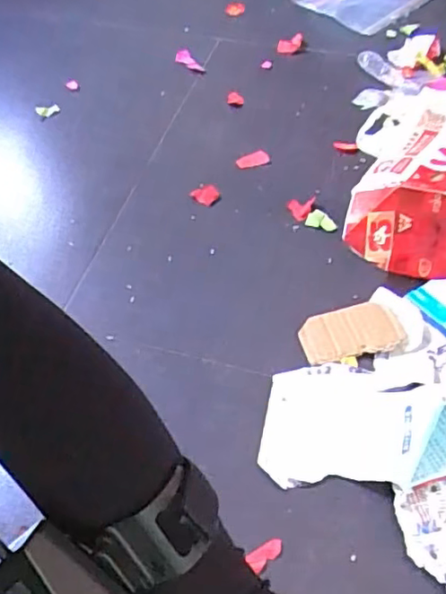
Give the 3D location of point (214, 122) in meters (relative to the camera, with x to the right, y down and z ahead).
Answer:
(-0.012, -0.253, 0.874)

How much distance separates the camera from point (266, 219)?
28.95 inches

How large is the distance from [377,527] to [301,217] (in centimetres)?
37.2

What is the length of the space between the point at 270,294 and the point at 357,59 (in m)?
0.446

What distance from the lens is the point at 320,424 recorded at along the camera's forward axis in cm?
53.7

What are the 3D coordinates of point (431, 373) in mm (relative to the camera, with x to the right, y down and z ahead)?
(196, 73, 563)

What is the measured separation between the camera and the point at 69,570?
0.745 feet

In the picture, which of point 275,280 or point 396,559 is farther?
point 275,280

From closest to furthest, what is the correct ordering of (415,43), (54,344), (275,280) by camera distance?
(54,344) < (275,280) < (415,43)

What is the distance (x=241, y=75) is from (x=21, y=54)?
0.392 meters

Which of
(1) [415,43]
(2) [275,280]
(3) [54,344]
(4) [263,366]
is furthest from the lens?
(1) [415,43]

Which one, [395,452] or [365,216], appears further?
[365,216]

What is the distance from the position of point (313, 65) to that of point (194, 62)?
185 mm

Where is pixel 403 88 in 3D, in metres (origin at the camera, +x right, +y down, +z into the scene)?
(0.251, -0.290, 0.847)

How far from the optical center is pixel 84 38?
969 millimetres

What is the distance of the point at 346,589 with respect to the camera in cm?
45.4

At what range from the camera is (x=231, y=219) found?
0.732m

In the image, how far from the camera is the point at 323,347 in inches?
23.46

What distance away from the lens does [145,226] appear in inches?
28.90

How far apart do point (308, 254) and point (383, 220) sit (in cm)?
10.1

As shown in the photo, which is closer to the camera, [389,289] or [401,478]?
[401,478]

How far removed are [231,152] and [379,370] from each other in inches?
15.29

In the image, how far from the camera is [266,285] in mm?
664
